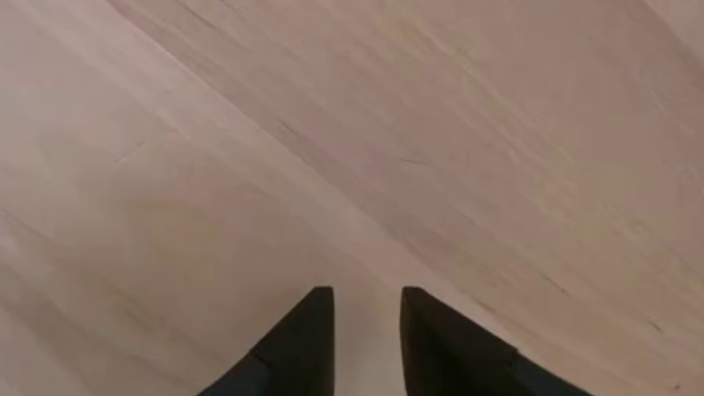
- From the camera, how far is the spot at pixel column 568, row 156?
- 133 mm.
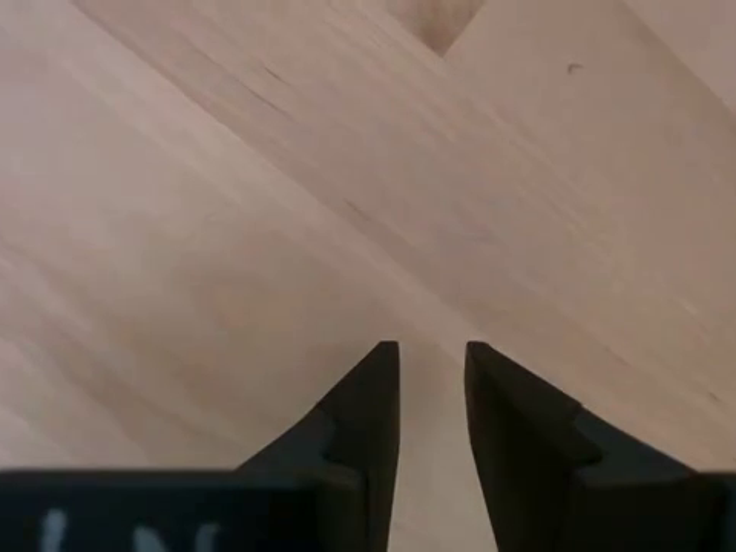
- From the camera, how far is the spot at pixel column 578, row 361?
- 124 mm.
